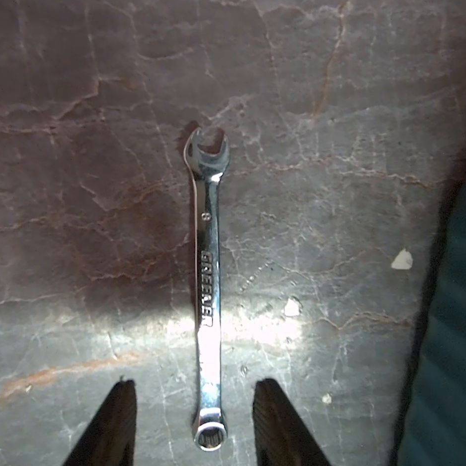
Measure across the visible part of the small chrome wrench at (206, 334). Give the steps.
Real size ≈ 11.4 cm
Endpoints: (206, 152), (206, 450)
Size in pixels = 450 - 152 = 298 px
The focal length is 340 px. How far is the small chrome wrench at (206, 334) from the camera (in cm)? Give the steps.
Distance = focal length · real size / size in pixels = 340 · 11.4 / 298 = 13.0 cm
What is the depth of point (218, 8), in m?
0.114
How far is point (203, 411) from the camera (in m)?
0.137
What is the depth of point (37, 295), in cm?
12.4
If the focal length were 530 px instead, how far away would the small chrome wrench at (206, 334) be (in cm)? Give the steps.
Distance = focal length · real size / size in pixels = 530 · 11.4 / 298 = 20.3 cm
